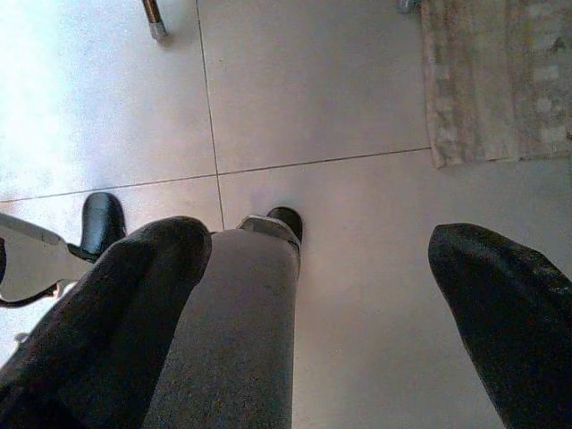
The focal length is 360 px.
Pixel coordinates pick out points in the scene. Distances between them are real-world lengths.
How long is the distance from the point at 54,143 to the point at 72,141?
34 millimetres

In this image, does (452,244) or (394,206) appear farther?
(394,206)

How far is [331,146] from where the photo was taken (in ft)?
1.939

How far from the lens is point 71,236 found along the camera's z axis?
2.017 ft

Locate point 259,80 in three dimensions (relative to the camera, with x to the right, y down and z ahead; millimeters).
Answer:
(-44, -212, 589)

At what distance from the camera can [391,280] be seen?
610mm

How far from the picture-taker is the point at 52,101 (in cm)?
60.5

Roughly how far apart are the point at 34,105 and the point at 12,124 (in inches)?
2.02

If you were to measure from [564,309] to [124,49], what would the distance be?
681 mm

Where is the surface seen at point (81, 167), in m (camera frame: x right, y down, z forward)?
(-0.347, -0.073, 0.608)

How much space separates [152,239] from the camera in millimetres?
80

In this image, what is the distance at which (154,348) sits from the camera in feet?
0.243

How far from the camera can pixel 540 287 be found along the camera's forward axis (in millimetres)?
65

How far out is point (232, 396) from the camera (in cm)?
9.3

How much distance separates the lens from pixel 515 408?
0.230 feet

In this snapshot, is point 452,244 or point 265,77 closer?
point 452,244

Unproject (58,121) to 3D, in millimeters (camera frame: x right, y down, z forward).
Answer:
(-385, -151, 606)

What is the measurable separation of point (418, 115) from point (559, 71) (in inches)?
9.15

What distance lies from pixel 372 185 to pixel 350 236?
0.303 ft

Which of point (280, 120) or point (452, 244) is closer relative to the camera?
point (452, 244)

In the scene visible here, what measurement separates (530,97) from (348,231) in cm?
36.7
